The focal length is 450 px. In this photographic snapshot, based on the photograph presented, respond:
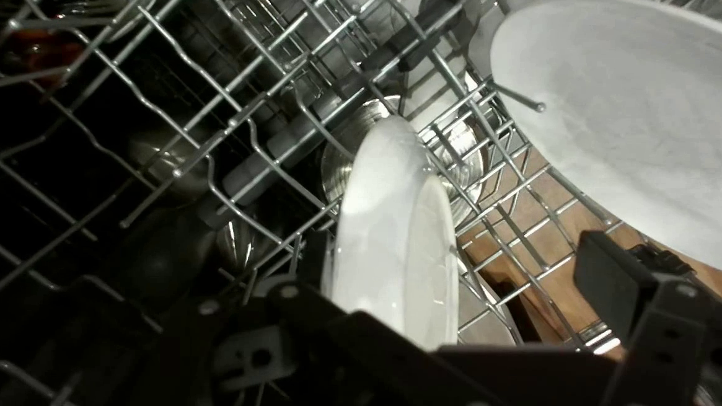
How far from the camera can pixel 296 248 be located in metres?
0.331

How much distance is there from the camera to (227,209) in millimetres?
308

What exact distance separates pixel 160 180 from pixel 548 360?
31.2 centimetres

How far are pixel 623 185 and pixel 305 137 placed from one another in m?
0.201

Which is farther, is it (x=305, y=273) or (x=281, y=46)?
(x=281, y=46)

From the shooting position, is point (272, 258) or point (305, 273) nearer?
point (305, 273)

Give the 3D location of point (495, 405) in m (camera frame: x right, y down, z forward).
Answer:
(0.021, 0.032, 0.070)

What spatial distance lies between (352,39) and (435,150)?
0.100 m

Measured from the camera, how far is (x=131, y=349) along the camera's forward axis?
0.257 metres

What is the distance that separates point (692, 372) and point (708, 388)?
9.04 inches

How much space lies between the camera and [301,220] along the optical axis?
0.333 metres

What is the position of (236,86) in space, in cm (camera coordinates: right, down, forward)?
(-8.3, -7.8, 30.5)

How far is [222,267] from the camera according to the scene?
13.29 inches

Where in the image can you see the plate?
[380, 228]

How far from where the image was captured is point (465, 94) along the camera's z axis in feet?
0.949

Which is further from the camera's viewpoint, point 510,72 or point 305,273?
point 510,72

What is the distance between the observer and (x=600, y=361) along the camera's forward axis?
9.2 centimetres

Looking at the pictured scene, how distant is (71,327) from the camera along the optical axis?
241 millimetres
